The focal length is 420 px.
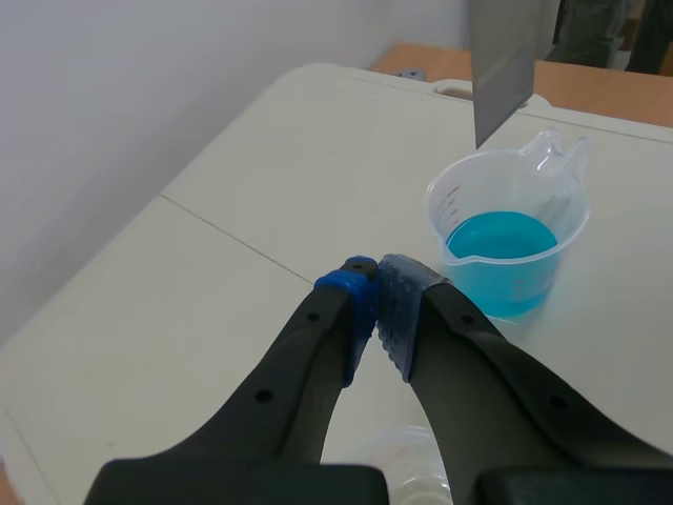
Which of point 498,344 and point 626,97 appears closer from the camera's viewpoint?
point 498,344

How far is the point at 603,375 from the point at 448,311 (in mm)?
243

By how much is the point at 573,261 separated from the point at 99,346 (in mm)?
415

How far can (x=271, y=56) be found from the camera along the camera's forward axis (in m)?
0.705

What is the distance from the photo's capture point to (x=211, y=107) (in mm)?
654

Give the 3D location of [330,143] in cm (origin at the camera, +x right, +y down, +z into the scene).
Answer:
(-1.0, -12.8, 45.2)

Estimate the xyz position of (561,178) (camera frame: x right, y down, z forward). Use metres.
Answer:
(0.142, -0.053, 0.264)

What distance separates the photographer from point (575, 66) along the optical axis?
700mm

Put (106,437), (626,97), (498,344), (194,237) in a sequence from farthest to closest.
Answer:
(626,97)
(194,237)
(106,437)
(498,344)

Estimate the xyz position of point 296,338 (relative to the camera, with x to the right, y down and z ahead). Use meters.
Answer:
(-0.007, 0.013, 0.071)

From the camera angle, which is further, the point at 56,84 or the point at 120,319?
the point at 56,84

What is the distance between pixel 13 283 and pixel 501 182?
0.595 meters

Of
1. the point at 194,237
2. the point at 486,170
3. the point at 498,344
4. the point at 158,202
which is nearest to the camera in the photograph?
the point at 498,344

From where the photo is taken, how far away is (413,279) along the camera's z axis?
3.05 inches

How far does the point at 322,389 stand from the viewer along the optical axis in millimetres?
72

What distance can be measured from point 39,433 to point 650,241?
1.668 feet

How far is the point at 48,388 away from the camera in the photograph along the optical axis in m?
0.376

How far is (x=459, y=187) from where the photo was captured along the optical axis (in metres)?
0.288

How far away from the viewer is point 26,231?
1.714 ft

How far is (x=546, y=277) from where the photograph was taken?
0.251m

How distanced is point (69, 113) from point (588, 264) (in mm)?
589

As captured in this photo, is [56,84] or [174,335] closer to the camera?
[174,335]

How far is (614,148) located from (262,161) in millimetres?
342
